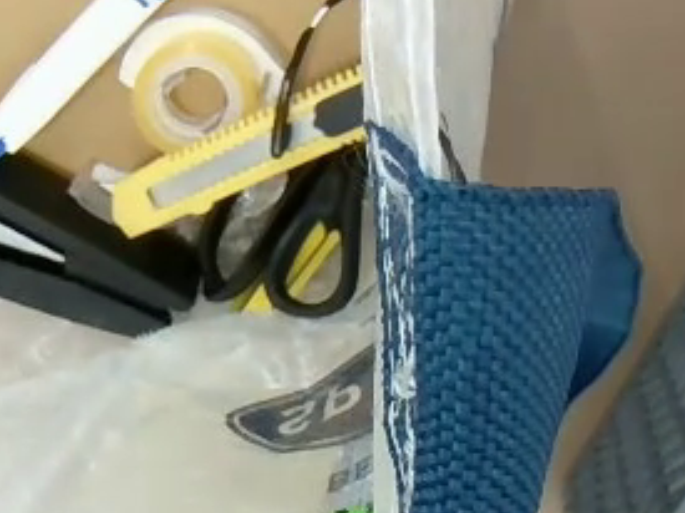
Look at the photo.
**Question:** How far does the camera sit from the spot at 73,352? Roughly is fine. Tell me briefly.
**Answer:** Its depth is about 34 centimetres.

**Question:** Estimate the camera's range to the white pen seen at 75,41. Roughly is fine. Tell me briefly.
**Answer:** 30 centimetres or so.

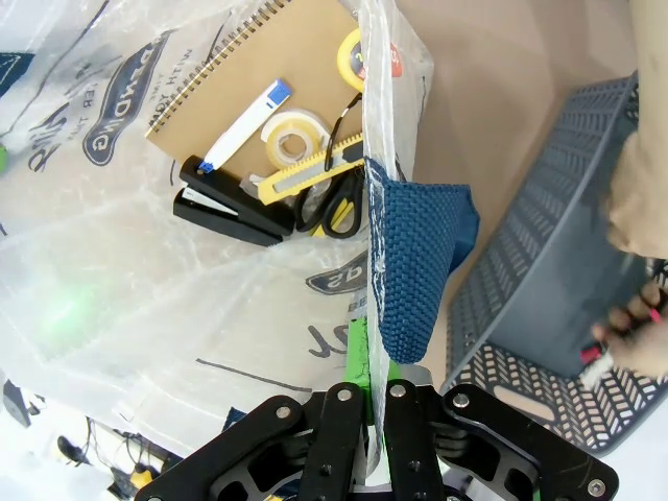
**Question:** How far does the camera sit from the spot at 554,460? Roughly is fine. Tell me briefly.
**Answer:** Its depth is about 7 centimetres.

**Question:** Estimate the camera's range to the white marker seen at 246,124. Roughly is fine. Tell me briefly.
**Answer:** 30 centimetres or so.

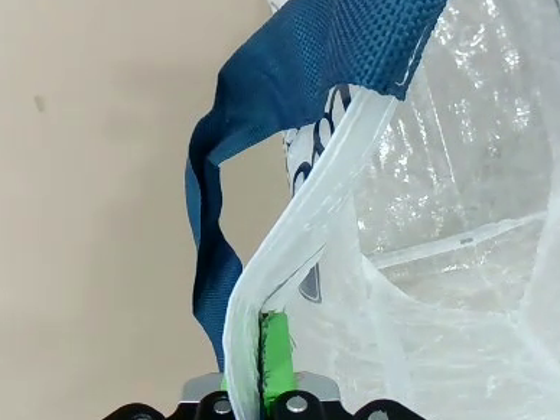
**Question:** How far does the camera sit from the spot at 23,179? Roughly is fine. Tell me briefly.
**Answer:** Its depth is about 37 centimetres.

**Question:** Estimate the camera's range to the spot at 426,62. Roughly is fine. Tell me briefly.
**Answer:** 35 centimetres or so.

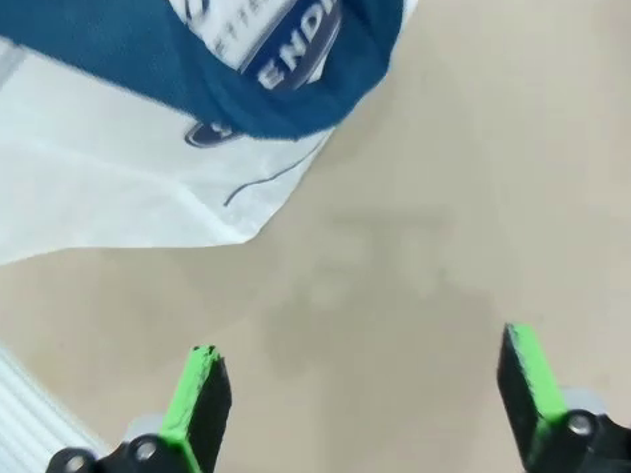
**Question:** How far does the camera sit from the spot at 410,387? Roughly is fine. Tell me briefly.
**Answer:** Its depth is about 33 centimetres.

**Question:** Estimate the camera's range to the spot at 595,243. Roughly is fine. Tell me briefly.
**Answer:** 32 centimetres or so.

